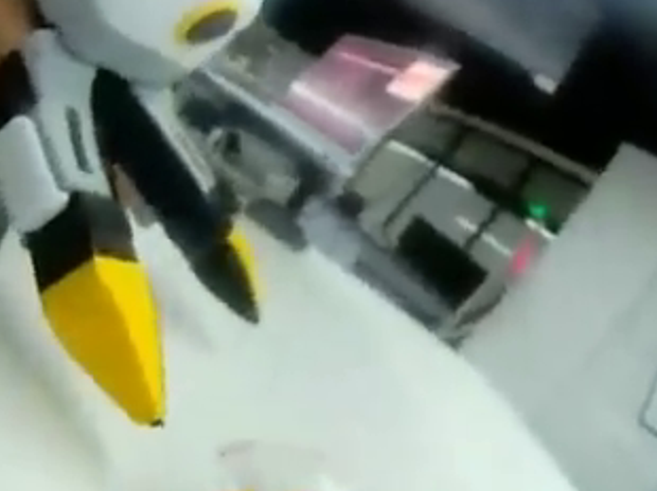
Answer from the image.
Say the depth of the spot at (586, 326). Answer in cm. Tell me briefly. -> Measured from the camera, the spot at (586, 326) is 236.9 cm away.
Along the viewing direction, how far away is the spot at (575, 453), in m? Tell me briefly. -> The depth of the spot at (575, 453) is 2.158 m.
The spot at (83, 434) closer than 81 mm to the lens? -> no
